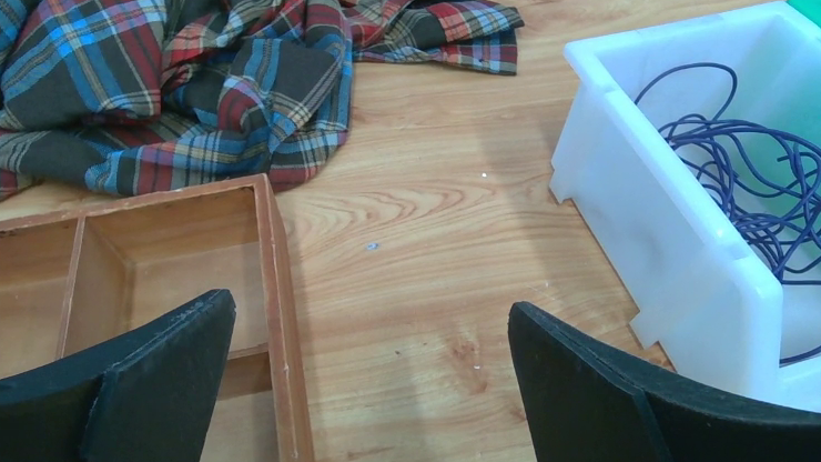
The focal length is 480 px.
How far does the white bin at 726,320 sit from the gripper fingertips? 131 mm in a straight line.
